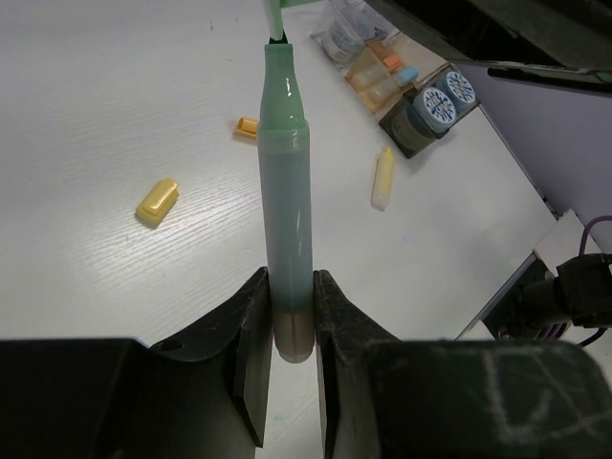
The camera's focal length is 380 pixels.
Pixel (480, 87) vs pixel (433, 120): is the first one farther from the camera? Return a boolean.

True

How much distance separates the camera from pixel (84, 308), in centimetres? Round it.

30 centimetres

Check the photo: how much farther is pixel (412, 253) than pixel (63, 121), in centimetres? Round it.

14 centimetres

Nearer to camera: pixel (281, 48), or pixel (176, 36)?

Pixel (281, 48)

how far apart pixel (84, 308) and pixel (281, 48)
Answer in centimetres. Round it.

29 centimetres

